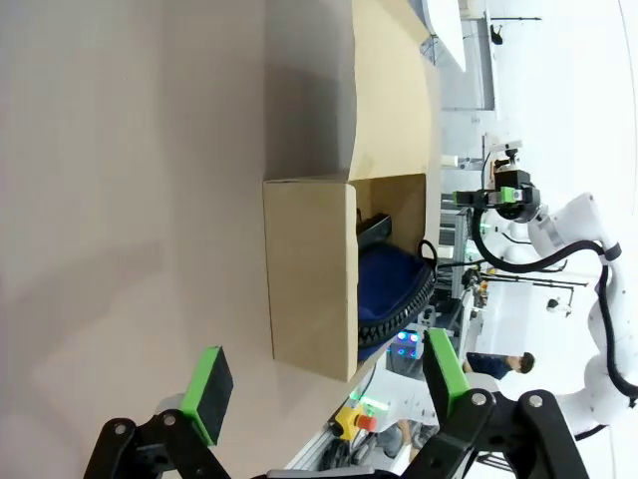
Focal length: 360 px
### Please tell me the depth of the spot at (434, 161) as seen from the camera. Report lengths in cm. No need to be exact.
83 cm

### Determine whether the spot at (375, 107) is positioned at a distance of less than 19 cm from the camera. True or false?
false

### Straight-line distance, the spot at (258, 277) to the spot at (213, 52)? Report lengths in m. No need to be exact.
0.20 m

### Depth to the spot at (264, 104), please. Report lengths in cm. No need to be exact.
30 cm

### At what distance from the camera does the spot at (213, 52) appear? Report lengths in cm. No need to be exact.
24 cm

